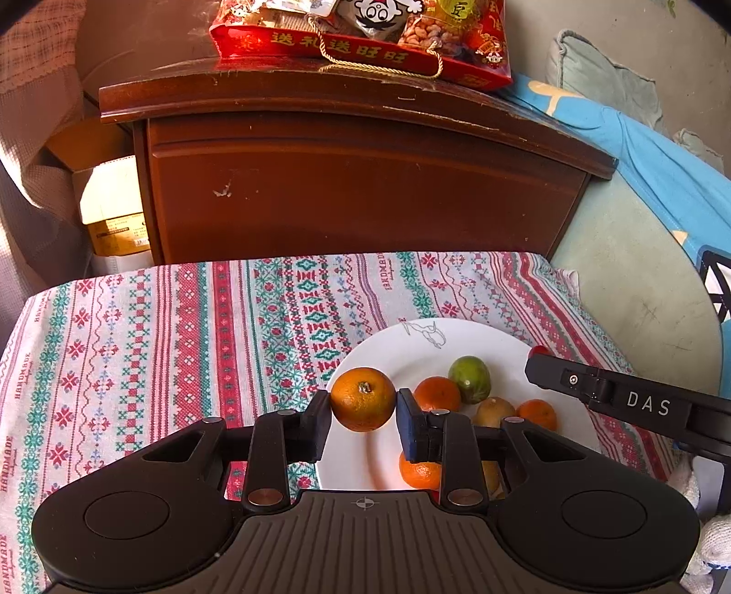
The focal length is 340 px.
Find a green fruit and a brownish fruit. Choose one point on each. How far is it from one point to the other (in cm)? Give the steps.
Green fruit: pixel (469, 379), depth ~ 20.7 cm
Brownish fruit: pixel (494, 411), depth ~ 19.8 cm
Difference across the image ~ 2.5 cm
Depth difference = 20.7 - 19.8 = 0.9 cm
Total distance = sqrt(difference across the image**2 + depth difference**2) = sqrt(2.5**2 + 0.9**2) = 2.7 cm
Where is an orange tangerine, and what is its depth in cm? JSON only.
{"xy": [362, 392], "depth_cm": 13.4}
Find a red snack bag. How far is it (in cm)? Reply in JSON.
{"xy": [365, 36], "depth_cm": 32.3}
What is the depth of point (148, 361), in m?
0.199
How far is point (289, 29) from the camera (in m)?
0.290
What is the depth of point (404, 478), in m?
0.167
